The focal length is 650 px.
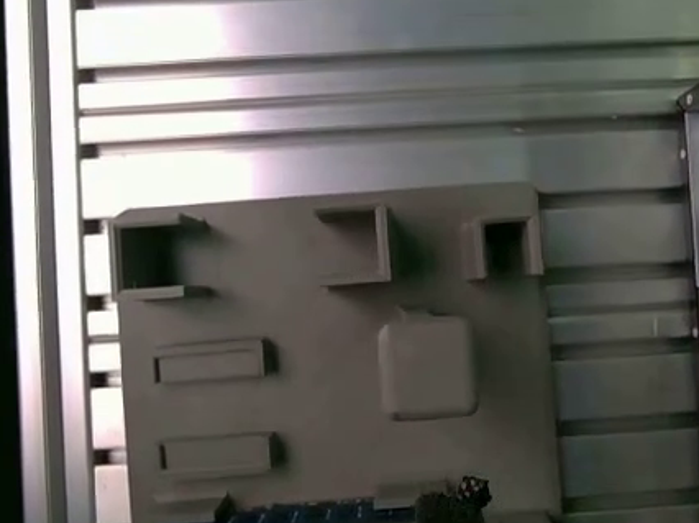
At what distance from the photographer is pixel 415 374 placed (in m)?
0.191

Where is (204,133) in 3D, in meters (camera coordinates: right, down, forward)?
(-0.075, -0.067, 0.348)

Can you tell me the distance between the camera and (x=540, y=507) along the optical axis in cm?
32.1

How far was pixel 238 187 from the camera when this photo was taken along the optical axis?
34.5cm

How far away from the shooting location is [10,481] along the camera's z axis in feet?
3.799

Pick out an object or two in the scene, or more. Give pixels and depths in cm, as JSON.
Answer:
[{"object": "grey holder block", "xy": [327, 405], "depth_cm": 33.0}]

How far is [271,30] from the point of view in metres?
0.348

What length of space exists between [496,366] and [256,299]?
0.414 ft

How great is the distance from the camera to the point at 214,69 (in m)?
0.350

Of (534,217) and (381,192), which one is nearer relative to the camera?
(534,217)

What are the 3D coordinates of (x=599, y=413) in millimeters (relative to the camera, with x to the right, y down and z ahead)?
(130, 80, 327)

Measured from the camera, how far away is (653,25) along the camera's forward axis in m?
0.334

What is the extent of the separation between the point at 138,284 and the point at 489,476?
19.6 cm

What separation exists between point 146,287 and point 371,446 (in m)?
0.135

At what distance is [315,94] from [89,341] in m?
0.174

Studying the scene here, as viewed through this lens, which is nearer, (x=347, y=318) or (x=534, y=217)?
(x=534, y=217)

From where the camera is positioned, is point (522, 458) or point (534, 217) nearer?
point (534, 217)

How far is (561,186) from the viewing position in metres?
0.333
